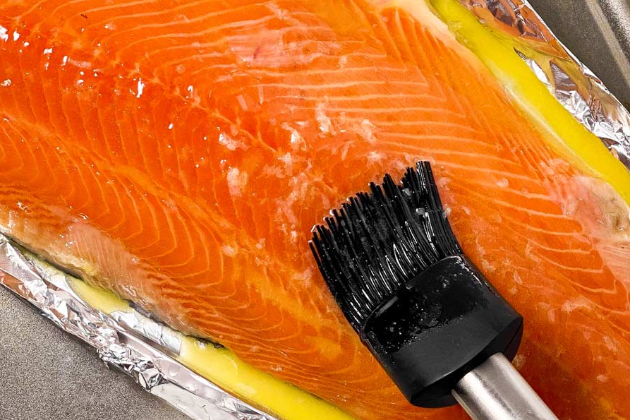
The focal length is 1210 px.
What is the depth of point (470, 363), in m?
0.363
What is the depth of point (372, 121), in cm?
39.2
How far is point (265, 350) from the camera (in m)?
0.418
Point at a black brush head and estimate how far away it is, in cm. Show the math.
Location: (412, 286)
Opposite edges: (355, 194), (464, 372)
Size in the image = √((464 - 355)² + (372 - 194)²) = 209 px
True size ≈ 6.4 cm
Depth = focal length · true size / size in the image = 1210 · 6.4 / 209 = 37.1 cm
